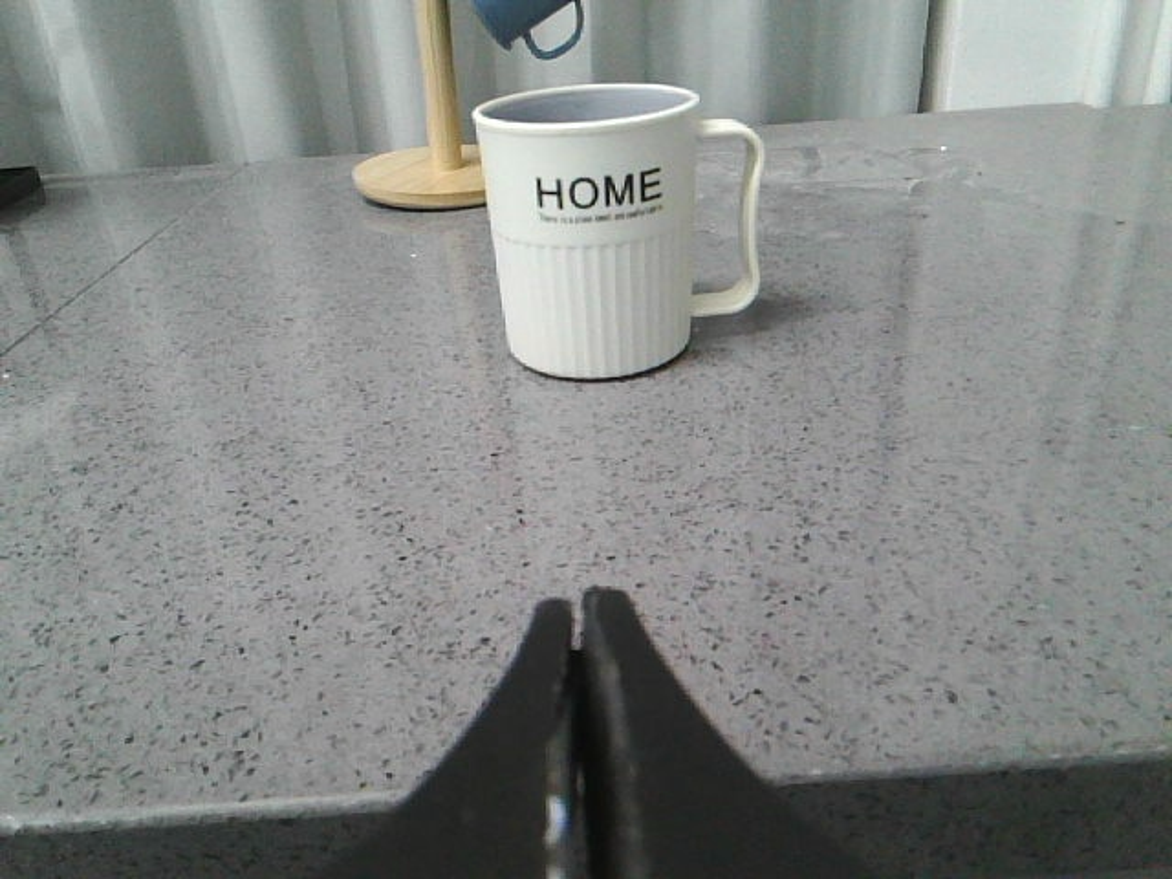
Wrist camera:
1. Grasp planning: width of the cup at pixel 588,163?
Options: 0.103 m | 0.194 m
0.103 m
2. How far back from the lens is the cup at pixel 588,163?
Options: 0.542 m | 0.302 m
0.302 m
